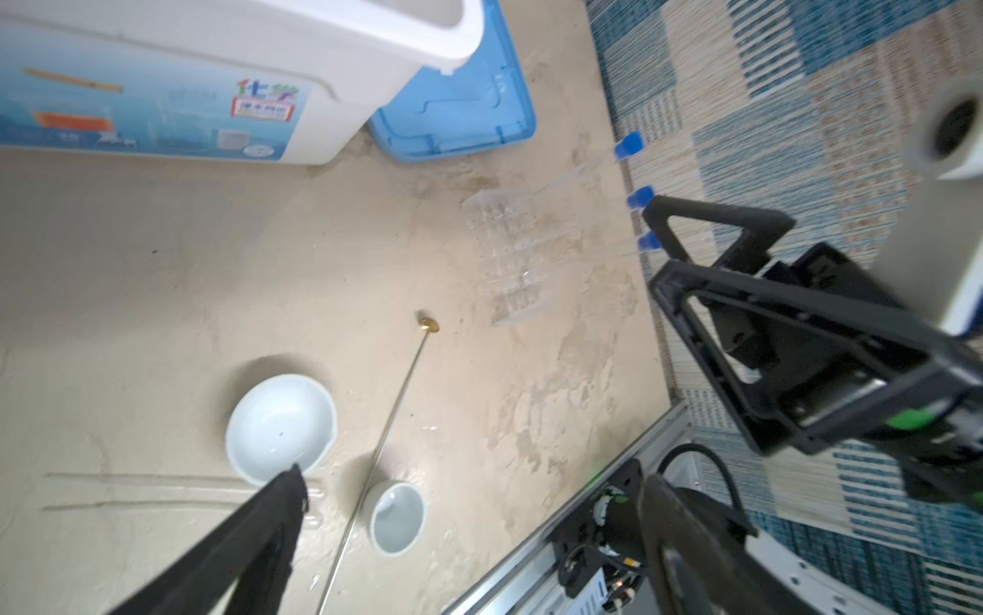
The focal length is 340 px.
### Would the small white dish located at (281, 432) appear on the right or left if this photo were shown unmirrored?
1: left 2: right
1: left

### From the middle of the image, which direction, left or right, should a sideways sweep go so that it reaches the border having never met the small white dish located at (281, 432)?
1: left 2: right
2: right

